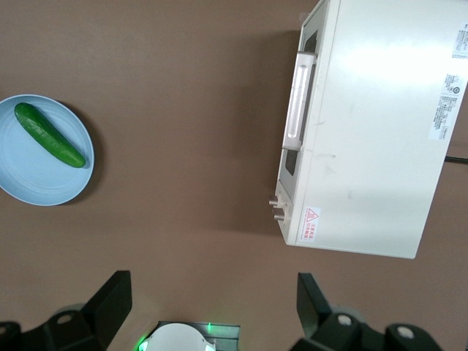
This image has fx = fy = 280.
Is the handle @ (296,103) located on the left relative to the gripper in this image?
no
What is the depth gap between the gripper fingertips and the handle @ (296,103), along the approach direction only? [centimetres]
25.4 centimetres
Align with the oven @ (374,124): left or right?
right
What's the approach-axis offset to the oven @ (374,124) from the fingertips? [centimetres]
24.0 centimetres
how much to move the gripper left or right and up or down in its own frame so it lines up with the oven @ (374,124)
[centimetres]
19.4 centimetres right, 9.3 centimetres up
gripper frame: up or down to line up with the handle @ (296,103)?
up
